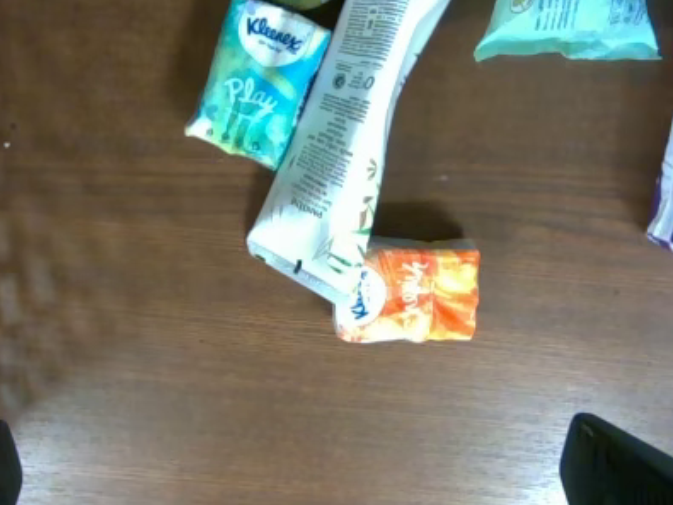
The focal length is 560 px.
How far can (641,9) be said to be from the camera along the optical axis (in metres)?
0.26

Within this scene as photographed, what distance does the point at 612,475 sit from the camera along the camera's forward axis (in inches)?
3.20

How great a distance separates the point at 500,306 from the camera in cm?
32.4

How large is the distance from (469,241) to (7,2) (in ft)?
0.95

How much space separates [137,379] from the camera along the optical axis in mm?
332

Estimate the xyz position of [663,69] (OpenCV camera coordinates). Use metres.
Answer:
(0.171, -0.096, 0.301)

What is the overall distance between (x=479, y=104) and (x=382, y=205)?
0.07 meters

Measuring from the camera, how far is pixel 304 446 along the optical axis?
341mm

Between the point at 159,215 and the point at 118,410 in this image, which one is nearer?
the point at 159,215

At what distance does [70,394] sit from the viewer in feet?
1.09

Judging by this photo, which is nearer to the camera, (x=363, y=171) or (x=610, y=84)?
(x=363, y=171)

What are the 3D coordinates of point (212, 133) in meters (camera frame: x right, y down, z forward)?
(-0.062, -0.059, 0.273)

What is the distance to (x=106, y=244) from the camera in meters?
0.32

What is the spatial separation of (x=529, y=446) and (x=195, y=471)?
206 mm

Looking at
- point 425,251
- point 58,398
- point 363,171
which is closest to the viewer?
point 363,171

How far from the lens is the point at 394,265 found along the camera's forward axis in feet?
0.95

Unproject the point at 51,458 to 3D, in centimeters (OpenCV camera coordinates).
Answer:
(-18.3, 13.3, 34.2)

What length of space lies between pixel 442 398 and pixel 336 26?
0.711ft

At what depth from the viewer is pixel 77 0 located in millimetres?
292

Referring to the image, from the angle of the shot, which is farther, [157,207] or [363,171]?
[157,207]

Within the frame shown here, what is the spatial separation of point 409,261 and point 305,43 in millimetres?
121

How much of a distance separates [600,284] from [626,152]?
0.07 meters

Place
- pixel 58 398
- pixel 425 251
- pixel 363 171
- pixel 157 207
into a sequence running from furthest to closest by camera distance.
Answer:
pixel 58 398, pixel 157 207, pixel 425 251, pixel 363 171
